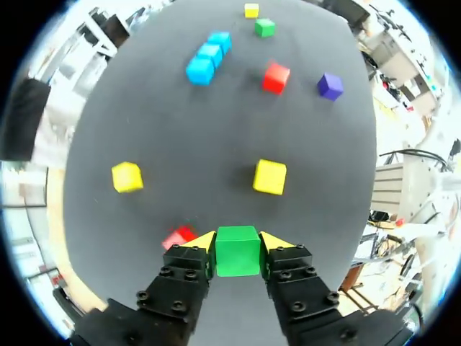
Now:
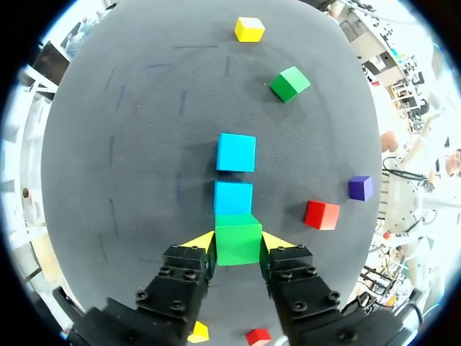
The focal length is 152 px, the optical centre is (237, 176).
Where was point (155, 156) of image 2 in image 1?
[183, 50]
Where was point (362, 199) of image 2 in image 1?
[327, 88]
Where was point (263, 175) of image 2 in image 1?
[235, 58]
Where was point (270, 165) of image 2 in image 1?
[241, 55]
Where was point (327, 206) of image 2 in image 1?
[273, 66]
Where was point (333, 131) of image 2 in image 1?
[300, 54]
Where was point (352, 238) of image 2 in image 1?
[333, 143]
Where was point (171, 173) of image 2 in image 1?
[187, 55]
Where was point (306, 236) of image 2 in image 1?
[263, 99]
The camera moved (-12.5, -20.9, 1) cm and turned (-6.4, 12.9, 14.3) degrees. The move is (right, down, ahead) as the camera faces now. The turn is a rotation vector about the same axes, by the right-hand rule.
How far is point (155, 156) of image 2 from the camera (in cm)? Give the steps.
In image 1: (183, 50)
Lens distortion: too large to triangulate
Estimated depth ≈ 13.6 cm
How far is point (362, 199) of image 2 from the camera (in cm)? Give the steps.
In image 1: (327, 88)
Lens distortion: too large to triangulate
Estimated depth ≈ 16.4 cm
